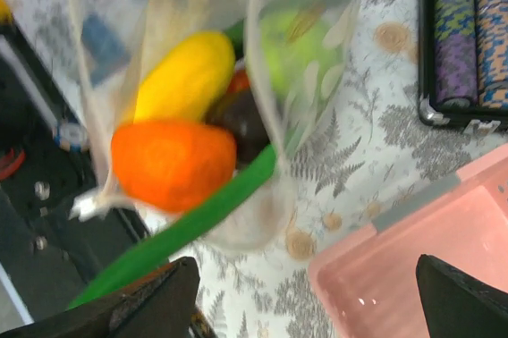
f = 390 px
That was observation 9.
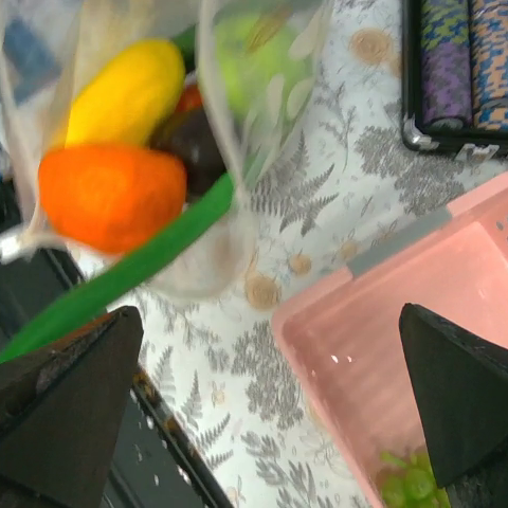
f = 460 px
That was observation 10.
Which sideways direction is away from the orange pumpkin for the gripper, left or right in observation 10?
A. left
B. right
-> B
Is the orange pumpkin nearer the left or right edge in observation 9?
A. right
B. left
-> B
